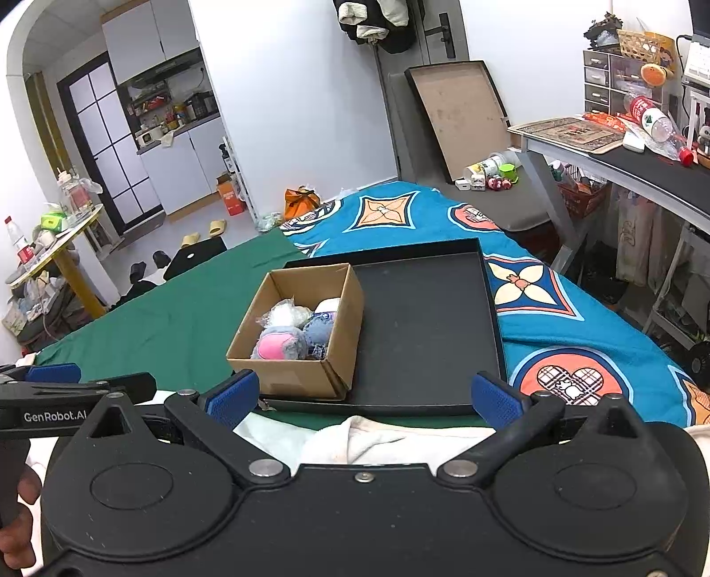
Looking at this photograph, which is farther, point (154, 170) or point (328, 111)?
point (154, 170)

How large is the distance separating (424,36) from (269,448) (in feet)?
5.338

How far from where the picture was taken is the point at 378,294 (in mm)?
623

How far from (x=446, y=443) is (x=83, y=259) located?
2.153 meters

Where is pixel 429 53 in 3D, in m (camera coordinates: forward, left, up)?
(1.210, -0.295, 1.094)

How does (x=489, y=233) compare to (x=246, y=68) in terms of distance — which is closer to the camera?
(x=489, y=233)

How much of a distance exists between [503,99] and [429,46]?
475 mm

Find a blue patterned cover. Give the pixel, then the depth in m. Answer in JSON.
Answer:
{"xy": [576, 328], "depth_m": 0.453}

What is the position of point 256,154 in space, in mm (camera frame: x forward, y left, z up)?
(1680, 606, 774)

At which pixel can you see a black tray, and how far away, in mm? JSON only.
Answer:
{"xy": [425, 319], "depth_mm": 550}

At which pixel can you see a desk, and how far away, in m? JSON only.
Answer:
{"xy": [621, 160], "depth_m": 0.383}

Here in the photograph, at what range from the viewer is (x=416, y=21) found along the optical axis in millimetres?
1128

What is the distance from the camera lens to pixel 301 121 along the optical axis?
167.0 cm

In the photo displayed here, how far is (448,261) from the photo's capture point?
64.6 centimetres

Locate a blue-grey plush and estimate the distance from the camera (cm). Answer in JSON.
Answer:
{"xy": [319, 330], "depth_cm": 49.9}

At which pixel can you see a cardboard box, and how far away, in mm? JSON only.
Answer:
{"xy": [293, 377], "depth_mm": 425}

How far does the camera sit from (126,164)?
2.577 meters

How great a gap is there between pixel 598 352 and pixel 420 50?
4.912 ft

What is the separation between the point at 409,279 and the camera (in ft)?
2.074

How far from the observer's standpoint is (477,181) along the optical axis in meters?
0.942

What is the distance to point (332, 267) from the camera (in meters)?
0.552
